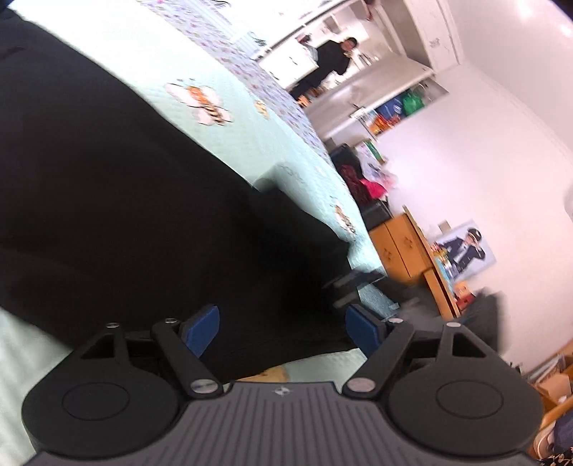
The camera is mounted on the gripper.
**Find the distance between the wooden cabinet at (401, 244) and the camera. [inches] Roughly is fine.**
61 in

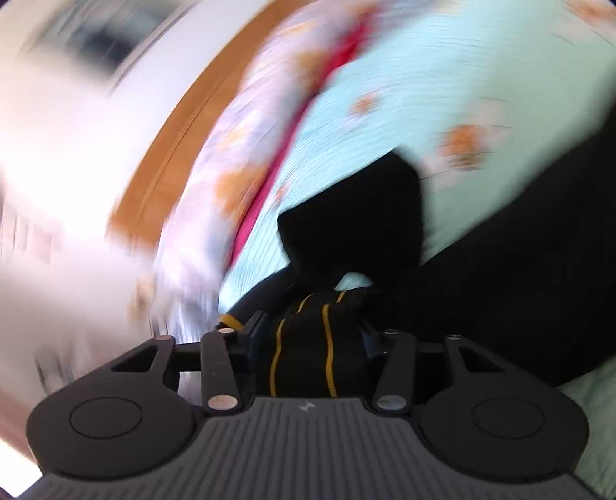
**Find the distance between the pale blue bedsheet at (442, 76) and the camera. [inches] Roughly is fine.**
16 in

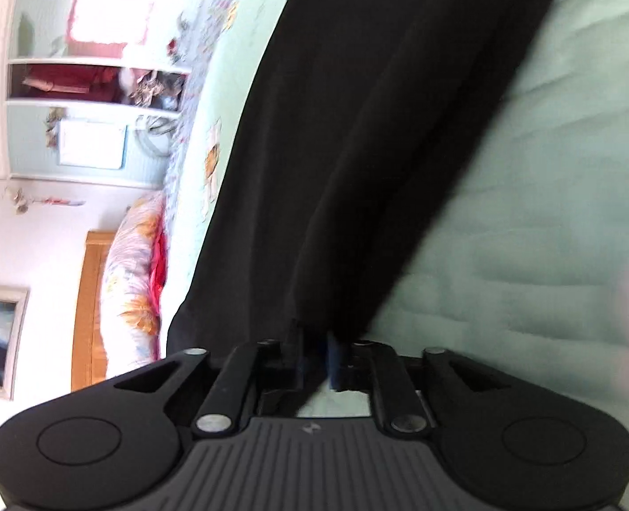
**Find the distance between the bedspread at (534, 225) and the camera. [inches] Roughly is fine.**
4 in

